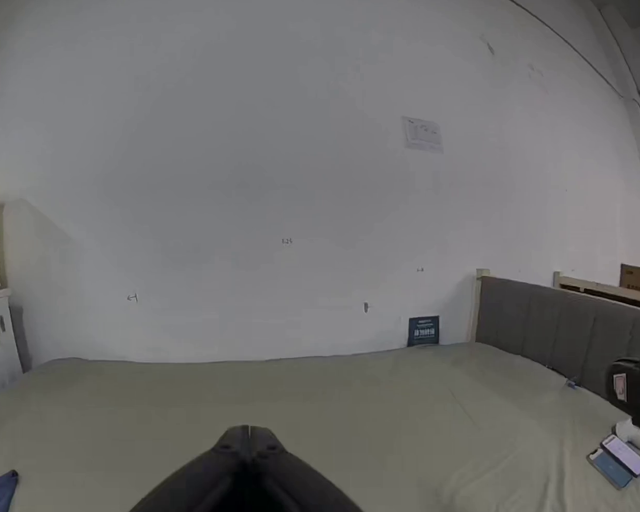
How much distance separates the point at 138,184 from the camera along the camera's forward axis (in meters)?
1.005

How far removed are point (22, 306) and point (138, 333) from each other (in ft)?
2.118

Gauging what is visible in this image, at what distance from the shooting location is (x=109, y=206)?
973 mm

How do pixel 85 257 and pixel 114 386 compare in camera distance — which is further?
pixel 85 257

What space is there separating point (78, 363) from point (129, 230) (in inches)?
23.99

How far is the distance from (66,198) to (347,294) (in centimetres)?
128.0

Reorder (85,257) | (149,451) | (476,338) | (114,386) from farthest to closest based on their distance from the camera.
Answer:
(476,338)
(85,257)
(114,386)
(149,451)

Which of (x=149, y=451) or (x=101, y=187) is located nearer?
(x=149, y=451)

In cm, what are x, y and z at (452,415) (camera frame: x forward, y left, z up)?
(65.6, -37.0, -39.1)

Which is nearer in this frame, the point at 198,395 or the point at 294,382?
the point at 198,395

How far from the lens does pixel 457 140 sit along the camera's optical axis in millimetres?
1380

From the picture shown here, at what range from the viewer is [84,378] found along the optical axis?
73.1 cm

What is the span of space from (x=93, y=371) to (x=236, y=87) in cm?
128.9

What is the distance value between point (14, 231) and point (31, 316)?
42.2 cm

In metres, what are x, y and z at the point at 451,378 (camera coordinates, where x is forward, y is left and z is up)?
(0.887, -0.462, -0.384)

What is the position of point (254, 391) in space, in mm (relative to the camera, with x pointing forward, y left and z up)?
(795, 186, -405)

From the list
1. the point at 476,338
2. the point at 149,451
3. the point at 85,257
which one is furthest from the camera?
the point at 476,338

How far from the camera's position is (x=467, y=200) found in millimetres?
1390

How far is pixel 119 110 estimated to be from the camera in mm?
970

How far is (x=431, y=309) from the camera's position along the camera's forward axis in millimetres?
1340

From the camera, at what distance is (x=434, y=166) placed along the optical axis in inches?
52.68

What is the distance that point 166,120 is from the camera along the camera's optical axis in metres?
1.028

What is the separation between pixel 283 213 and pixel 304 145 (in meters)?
0.302
